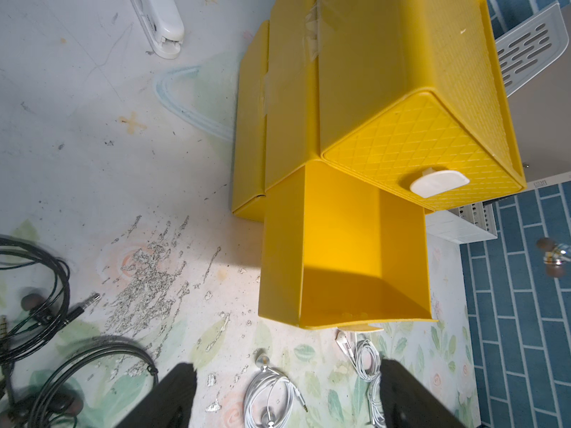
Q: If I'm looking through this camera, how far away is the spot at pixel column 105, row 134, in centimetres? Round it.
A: About 23 centimetres
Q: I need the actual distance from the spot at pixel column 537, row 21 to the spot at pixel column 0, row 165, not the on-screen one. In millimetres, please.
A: About 691 millimetres
